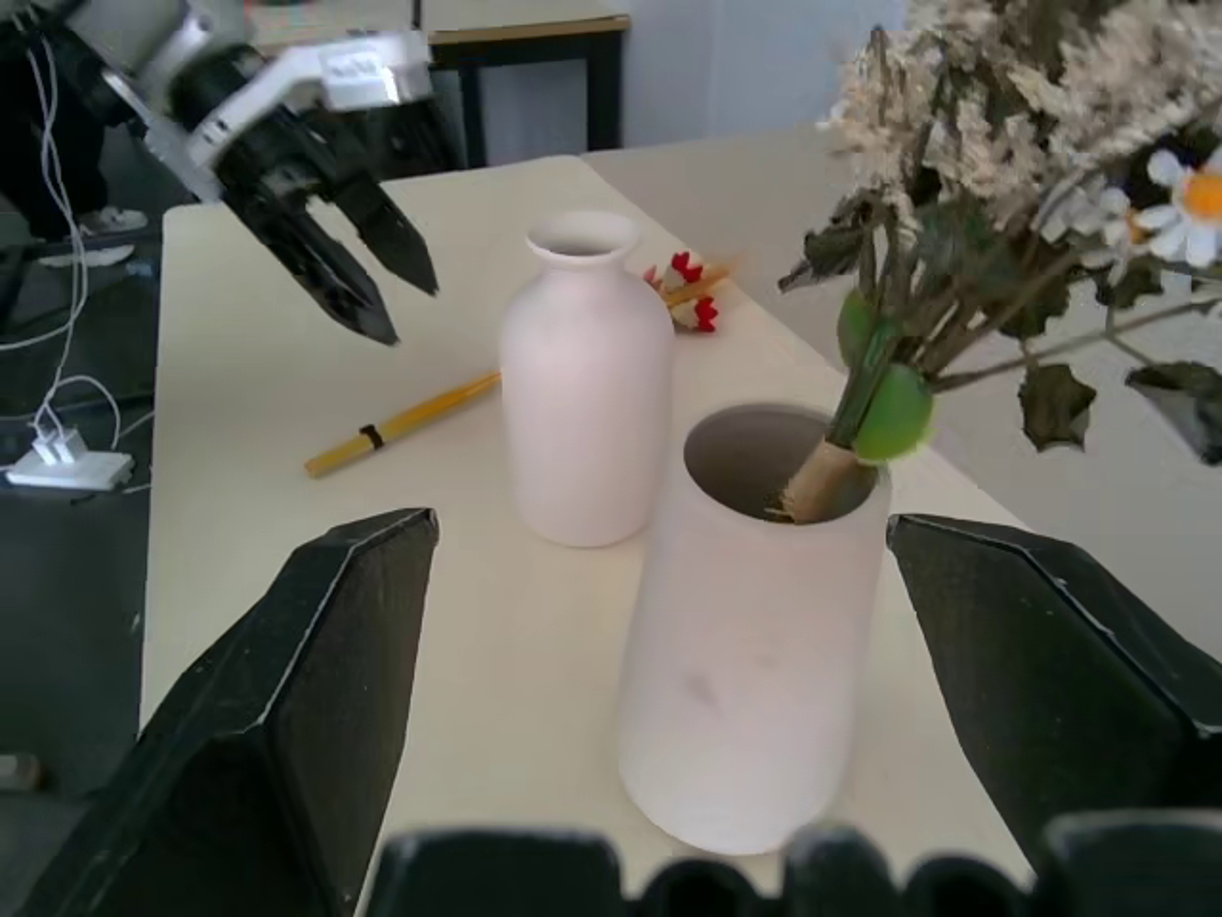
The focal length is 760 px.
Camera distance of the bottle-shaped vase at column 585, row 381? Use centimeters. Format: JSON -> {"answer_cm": 30.5}
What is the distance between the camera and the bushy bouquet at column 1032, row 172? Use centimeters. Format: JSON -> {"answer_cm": 13.5}
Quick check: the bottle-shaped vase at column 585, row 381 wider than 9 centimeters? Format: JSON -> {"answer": false}
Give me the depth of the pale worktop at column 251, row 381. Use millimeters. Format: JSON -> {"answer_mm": 466}
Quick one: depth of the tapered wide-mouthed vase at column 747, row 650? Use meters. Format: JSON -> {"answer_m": 0.199}
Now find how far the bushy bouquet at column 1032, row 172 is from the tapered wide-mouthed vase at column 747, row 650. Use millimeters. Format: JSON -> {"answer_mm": 128}
